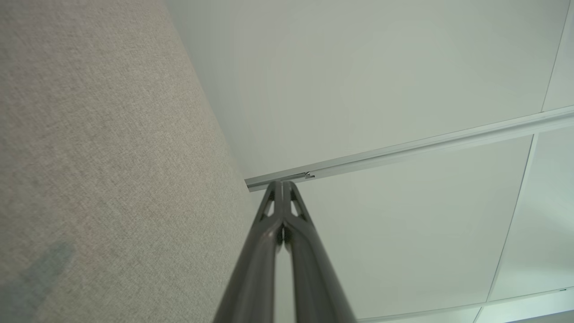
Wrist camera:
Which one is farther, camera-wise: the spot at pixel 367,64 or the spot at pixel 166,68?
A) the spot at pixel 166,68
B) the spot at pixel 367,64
B) the spot at pixel 367,64
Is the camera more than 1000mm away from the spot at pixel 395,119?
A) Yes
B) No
B) No
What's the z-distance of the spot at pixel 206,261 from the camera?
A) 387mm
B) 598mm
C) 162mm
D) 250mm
D) 250mm
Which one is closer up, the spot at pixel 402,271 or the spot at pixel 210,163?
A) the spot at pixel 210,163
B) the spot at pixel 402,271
A) the spot at pixel 210,163
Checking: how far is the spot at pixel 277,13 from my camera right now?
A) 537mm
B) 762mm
A) 537mm
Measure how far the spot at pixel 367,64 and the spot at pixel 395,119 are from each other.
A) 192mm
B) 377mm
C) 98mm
A) 192mm
